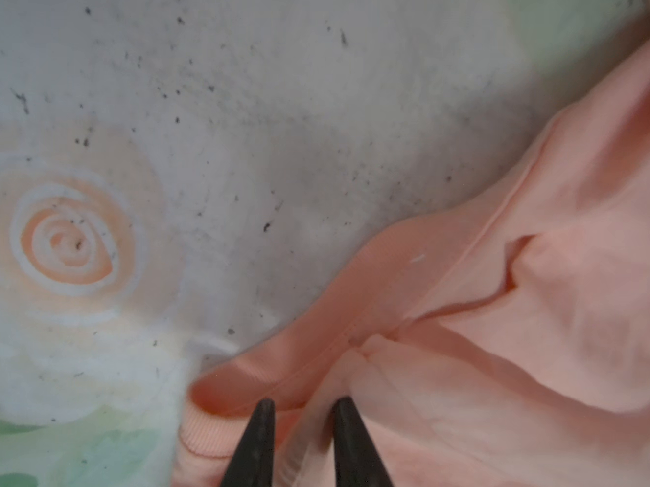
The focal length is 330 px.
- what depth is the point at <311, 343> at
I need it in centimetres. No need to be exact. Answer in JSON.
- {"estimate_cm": 11}
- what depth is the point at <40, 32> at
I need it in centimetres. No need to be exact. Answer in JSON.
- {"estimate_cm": 8}
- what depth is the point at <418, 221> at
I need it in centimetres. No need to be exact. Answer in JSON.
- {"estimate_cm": 11}
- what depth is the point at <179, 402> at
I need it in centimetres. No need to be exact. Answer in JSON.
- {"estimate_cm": 11}
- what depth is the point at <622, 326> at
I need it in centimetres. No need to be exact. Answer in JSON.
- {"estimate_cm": 12}
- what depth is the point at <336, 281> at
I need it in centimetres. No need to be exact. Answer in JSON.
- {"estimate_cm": 11}
